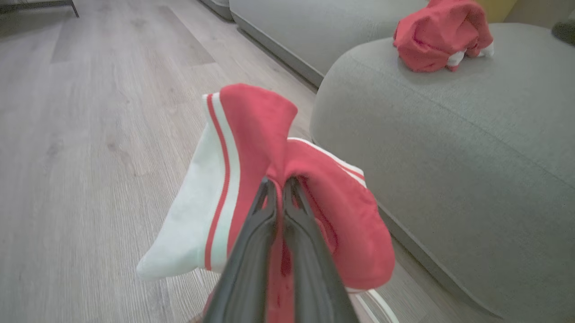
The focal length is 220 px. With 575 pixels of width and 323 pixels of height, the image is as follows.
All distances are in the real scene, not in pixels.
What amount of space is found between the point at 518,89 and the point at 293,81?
2.731 ft

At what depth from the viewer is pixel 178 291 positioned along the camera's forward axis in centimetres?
42.4

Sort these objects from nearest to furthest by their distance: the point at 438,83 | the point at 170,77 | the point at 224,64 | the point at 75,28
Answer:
the point at 438,83, the point at 170,77, the point at 224,64, the point at 75,28

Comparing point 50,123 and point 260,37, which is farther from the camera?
point 260,37

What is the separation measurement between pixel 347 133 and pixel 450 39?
9.09 inches

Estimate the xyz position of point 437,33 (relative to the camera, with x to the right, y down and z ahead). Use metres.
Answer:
(0.227, -0.180, 0.319)

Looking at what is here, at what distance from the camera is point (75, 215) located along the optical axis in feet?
1.673

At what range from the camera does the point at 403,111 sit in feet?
1.207

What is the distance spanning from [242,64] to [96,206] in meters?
0.897

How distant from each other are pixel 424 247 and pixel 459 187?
145 mm

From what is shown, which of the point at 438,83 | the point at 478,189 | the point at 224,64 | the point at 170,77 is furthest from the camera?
the point at 224,64

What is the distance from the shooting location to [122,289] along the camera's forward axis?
0.416 metres

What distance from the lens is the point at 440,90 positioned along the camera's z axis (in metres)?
0.349

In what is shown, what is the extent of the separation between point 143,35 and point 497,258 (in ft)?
5.953

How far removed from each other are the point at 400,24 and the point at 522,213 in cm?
34.9

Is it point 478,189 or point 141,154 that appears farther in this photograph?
point 141,154

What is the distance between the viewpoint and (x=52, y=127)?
2.336 feet

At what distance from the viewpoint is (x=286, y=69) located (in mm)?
1142

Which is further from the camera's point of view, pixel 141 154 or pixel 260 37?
pixel 260 37

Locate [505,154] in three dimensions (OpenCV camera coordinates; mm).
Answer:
(298, 2, 285)

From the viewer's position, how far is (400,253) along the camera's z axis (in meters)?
0.516

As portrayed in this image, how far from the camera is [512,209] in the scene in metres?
0.279

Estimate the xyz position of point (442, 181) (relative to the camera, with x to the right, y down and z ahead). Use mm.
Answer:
(245, 43, 337)
